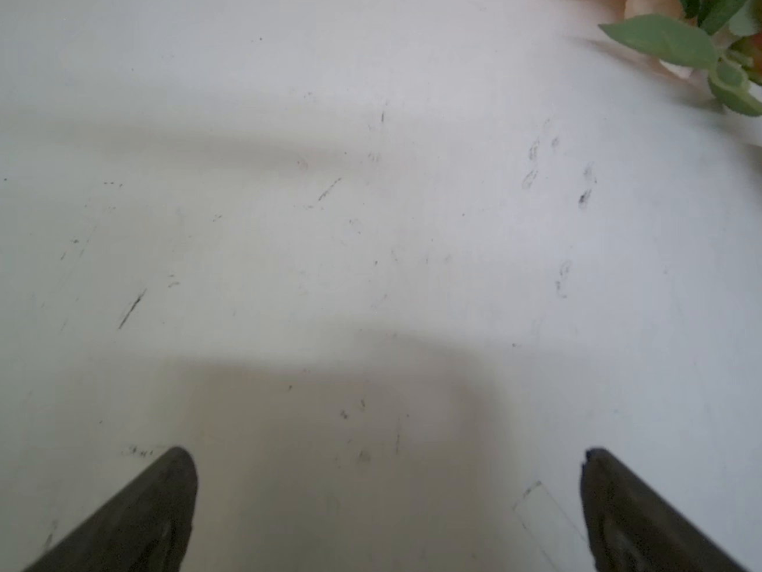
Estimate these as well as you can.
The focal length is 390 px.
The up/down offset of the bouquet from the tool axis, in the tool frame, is 10 centimetres up.
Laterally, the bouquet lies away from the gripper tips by 16 centimetres right.
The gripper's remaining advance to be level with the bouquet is 13 centimetres.
